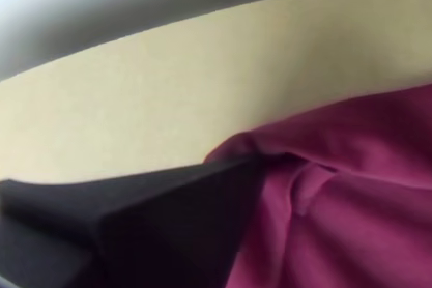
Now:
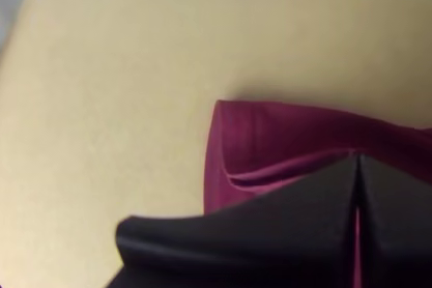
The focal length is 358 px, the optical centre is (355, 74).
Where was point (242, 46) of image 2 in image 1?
hidden
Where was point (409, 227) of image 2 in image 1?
on the gripper
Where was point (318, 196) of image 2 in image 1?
on the gripper
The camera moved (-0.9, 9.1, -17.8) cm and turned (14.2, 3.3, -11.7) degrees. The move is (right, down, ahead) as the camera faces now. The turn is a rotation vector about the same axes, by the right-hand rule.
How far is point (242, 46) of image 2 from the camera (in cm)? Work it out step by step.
Match in image 1: hidden, so can't triangulate
Estimated depth ≈ 29.2 cm
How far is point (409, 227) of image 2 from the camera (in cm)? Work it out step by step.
Match in image 1: it moves with the camera, so can't triangulate
Estimated depth ≈ 4.9 cm
